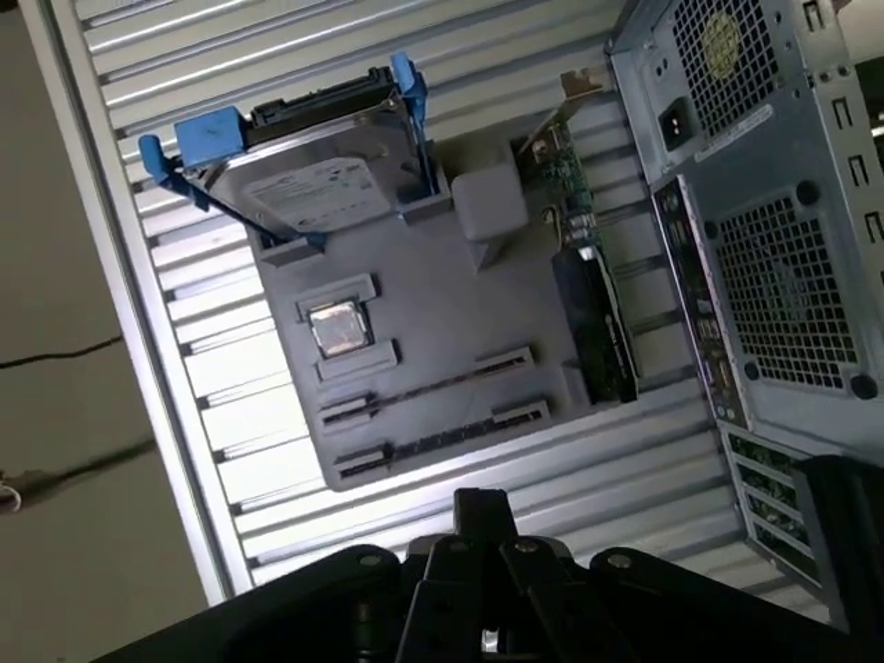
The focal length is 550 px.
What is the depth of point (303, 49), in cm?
37.5
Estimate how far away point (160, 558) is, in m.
1.197
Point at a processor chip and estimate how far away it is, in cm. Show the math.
Pixel: (339, 328)
Endpoints: (314, 336), (365, 319)
Span in pixels = √((365 − 314)² + (336 − 319)²) = 54 px
Actual span ≈ 3.6 cm
Depth = focal length × actual span ÷ span in pixels = 550 × 3.6 ÷ 54 = 36.7 cm
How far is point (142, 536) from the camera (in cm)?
119.6
